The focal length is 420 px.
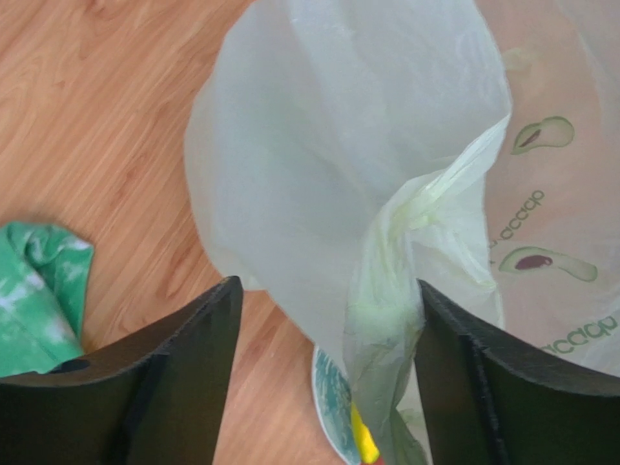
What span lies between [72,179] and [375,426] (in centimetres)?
34.0

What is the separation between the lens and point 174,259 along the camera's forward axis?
372 mm

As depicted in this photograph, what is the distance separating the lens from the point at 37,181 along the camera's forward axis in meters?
0.361

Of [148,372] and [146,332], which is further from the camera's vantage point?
[146,332]

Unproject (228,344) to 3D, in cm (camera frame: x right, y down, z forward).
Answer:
(-2.5, 3.4, 12.8)

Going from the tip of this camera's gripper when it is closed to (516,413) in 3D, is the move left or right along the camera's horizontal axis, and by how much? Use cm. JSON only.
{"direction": "right", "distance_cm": 2.7}

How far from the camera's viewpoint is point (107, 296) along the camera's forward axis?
363 mm

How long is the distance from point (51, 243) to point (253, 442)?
0.789 ft

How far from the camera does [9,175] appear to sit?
358mm

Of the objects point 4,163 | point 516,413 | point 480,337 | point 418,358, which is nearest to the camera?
point 516,413

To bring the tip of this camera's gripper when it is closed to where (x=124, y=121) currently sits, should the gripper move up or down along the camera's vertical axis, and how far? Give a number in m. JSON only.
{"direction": "up", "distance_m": 0.118}

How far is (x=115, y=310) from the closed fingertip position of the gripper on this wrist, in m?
0.279

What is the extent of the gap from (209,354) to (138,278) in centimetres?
28.6

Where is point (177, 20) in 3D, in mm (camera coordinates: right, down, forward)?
(-119, -191, 383)

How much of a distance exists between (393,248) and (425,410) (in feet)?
0.160

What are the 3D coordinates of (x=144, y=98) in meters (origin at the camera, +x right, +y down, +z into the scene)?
(-0.146, -0.118, 0.376)

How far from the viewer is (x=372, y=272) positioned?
0.421ft

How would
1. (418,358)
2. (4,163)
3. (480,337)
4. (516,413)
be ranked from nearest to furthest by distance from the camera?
(516,413)
(480,337)
(418,358)
(4,163)

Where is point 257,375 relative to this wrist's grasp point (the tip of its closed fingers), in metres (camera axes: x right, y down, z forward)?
(-0.052, 0.108, 0.227)

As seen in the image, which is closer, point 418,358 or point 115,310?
point 418,358

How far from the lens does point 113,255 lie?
36.6 centimetres

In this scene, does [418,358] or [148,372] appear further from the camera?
[418,358]

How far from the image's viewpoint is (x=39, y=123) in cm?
36.3

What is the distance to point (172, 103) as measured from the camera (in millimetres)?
379

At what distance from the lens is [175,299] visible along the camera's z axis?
0.371m

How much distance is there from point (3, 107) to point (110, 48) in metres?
0.101
